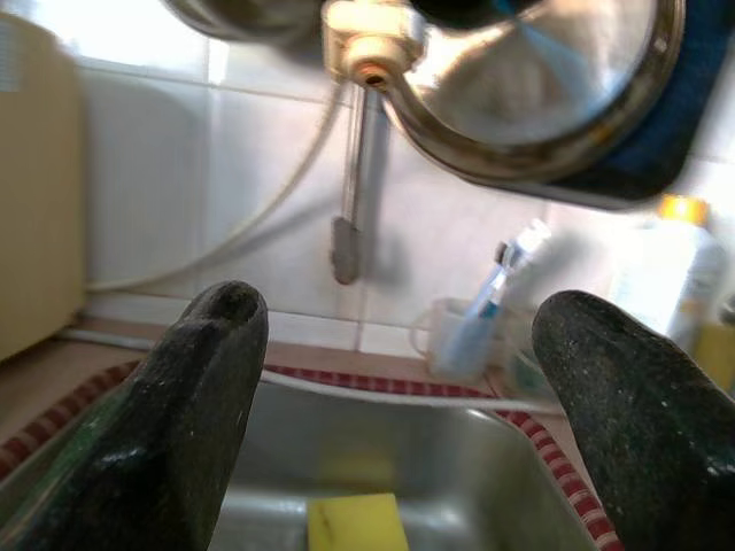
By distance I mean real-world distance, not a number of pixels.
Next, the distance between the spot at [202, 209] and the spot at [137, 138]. about 100 mm
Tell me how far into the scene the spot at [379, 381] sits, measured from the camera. about 490 mm
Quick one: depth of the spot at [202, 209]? about 513 mm
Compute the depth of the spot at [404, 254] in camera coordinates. about 532 mm
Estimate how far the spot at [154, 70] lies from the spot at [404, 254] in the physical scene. about 330 mm
